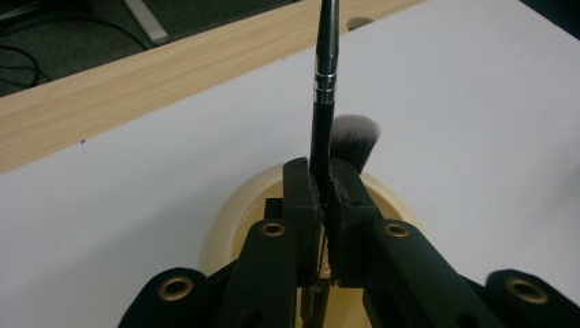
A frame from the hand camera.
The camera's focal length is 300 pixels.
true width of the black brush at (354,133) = 1.4 cm
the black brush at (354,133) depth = 9.4 cm
